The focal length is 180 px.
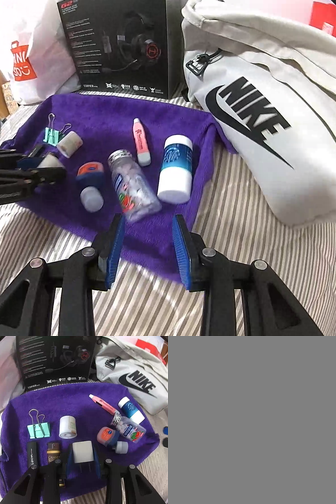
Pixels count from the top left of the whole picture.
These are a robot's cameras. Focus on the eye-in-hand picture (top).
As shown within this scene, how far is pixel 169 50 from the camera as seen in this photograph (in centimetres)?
23.8

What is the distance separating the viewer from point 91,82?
324 mm

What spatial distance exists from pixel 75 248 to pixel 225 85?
0.872ft

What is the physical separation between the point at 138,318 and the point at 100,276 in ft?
0.412

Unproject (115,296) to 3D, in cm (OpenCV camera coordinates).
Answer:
(-5.1, 13.4, 13.9)

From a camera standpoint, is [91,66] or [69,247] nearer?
[69,247]

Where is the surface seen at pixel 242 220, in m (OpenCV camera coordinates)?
(0.091, 0.062, 0.190)

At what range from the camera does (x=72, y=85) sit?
331 millimetres

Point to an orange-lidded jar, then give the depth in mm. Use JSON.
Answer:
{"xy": [89, 176], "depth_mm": 188}

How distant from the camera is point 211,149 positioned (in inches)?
8.08

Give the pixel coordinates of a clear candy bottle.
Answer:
(133, 186)

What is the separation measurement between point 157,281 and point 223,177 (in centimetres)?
15.1

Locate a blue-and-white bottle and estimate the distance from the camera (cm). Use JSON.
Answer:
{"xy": [175, 168], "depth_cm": 18.3}

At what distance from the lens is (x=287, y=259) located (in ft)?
0.518

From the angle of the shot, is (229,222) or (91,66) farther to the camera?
(91,66)

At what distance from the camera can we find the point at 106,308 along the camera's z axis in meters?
0.130

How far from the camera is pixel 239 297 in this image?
13.8 cm

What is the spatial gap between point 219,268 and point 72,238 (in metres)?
0.176

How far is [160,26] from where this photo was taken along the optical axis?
202mm

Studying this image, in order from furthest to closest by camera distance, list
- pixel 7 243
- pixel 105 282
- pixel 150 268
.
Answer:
pixel 7 243, pixel 150 268, pixel 105 282
